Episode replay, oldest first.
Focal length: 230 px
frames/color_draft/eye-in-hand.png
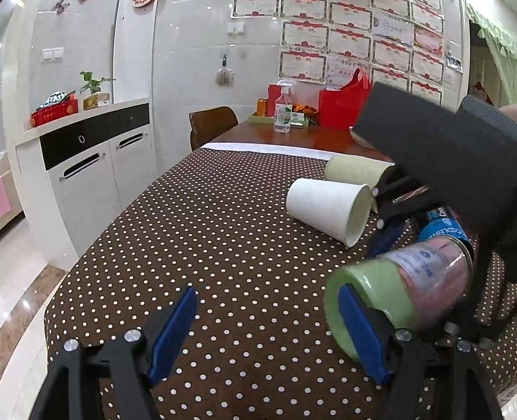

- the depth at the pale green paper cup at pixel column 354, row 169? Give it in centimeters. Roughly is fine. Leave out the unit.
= 32
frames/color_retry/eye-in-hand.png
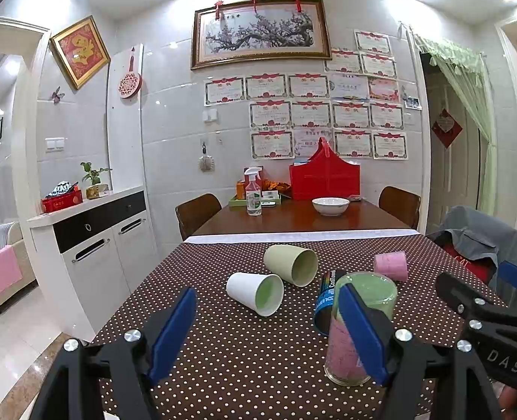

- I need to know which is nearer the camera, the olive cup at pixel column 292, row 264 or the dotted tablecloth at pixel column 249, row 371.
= dotted tablecloth
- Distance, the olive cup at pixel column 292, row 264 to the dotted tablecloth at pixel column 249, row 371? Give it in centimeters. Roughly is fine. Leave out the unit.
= 22
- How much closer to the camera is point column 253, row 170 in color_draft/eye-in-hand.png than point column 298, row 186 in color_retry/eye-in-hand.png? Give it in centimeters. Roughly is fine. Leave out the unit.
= 90
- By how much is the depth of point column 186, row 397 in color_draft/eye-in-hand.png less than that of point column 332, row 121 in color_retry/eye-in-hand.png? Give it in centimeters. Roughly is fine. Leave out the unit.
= 130
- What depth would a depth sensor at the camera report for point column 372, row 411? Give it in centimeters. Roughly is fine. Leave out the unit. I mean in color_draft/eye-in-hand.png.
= 9
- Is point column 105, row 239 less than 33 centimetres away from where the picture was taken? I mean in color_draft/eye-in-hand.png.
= yes
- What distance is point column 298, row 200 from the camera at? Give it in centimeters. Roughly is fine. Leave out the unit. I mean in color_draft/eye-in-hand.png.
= 27
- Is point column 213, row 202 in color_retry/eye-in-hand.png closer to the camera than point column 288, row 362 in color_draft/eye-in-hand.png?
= no
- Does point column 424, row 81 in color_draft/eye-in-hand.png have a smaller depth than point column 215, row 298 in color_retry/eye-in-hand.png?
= no
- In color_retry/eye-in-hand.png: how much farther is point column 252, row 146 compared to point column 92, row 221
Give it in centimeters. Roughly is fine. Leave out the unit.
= 44
